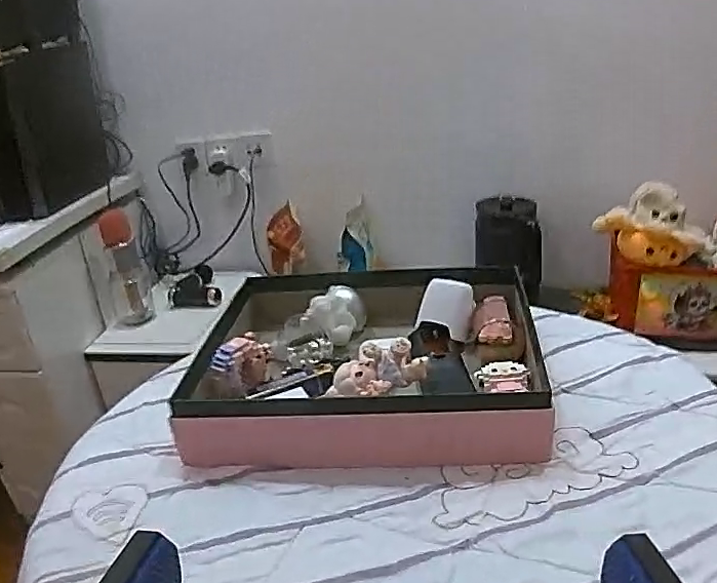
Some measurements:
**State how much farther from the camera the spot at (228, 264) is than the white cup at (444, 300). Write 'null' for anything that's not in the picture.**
The spot at (228, 264) sits 99.7 cm further back.

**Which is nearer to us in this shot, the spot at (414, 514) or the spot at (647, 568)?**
Going with the spot at (647, 568).

